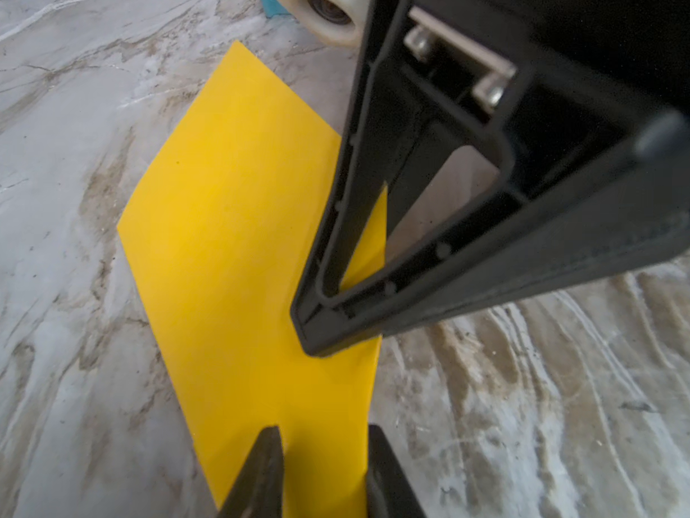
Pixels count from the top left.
Only counting the approach direction, the yellow paper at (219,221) is forward of the fingertip plane by 3.1 inches.
Measured sideways from the fingers, the position of the yellow paper is 1.6 inches left.
